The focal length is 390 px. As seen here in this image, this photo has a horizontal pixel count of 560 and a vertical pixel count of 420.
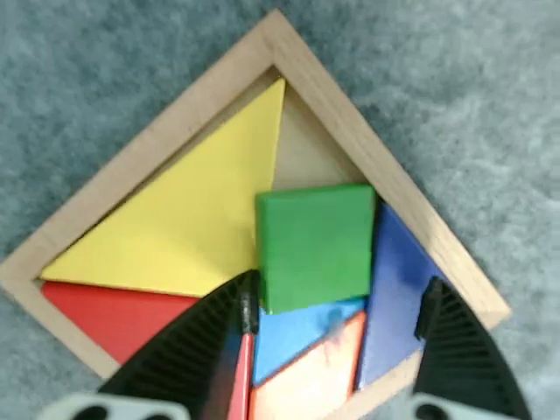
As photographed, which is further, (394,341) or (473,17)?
(394,341)

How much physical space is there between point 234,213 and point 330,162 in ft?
0.110

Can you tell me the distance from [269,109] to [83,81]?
0.182 feet

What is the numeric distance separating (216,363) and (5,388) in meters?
0.107

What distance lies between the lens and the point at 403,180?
0.117 metres

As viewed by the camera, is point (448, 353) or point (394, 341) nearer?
point (448, 353)

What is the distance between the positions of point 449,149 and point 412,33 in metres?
0.036

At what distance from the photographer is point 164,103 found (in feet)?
0.389

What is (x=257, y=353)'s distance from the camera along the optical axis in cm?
13.4

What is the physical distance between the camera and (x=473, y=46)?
0.115m

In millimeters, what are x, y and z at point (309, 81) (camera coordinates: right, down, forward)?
(5, -36, 110)

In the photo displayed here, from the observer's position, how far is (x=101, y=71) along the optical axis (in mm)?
116

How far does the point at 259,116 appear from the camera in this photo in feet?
0.376

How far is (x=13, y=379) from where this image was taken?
0.466ft

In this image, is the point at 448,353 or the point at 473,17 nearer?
the point at 448,353

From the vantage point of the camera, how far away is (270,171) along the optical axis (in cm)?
12.0

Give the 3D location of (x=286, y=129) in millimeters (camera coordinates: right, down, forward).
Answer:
(-1, -24, 118)

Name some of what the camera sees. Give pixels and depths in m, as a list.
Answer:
- square wooden tray [359,141]: 0.114 m
- light blue triangle [297,328]: 0.132 m
- green wooden square [317,246]: 0.119 m
- big yellow triangle [193,220]: 0.120 m
- big red triangle [115,316]: 0.126 m
